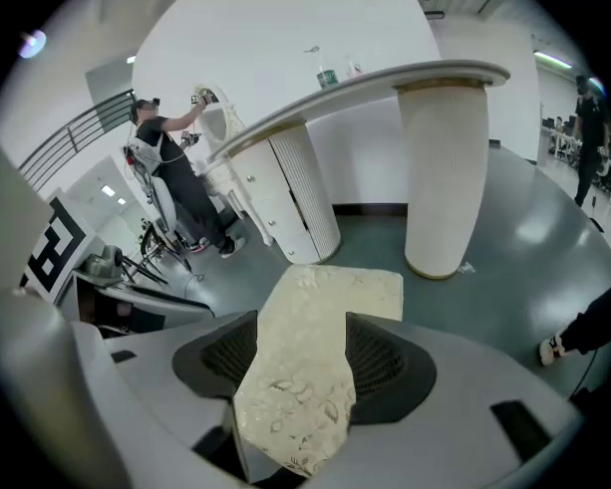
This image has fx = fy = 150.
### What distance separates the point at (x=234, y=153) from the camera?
54.1 cm

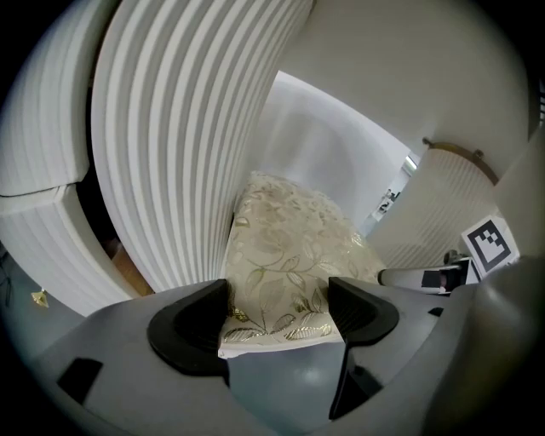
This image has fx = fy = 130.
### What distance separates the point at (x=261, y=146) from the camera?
48.1 cm

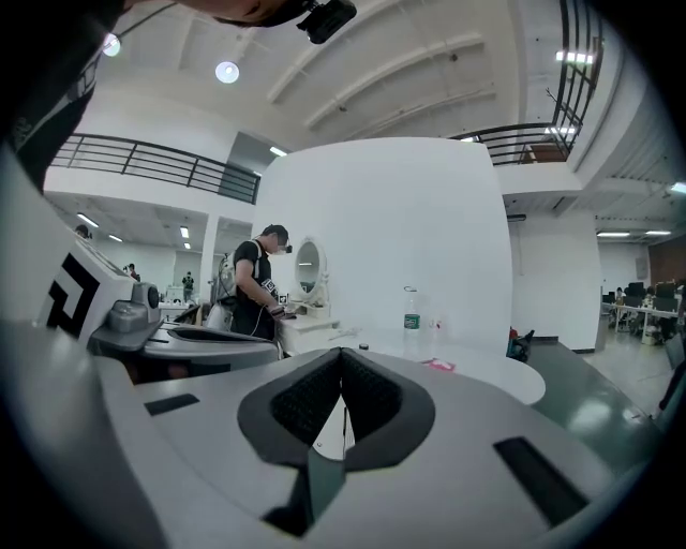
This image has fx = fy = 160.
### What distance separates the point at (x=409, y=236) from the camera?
104.6 cm

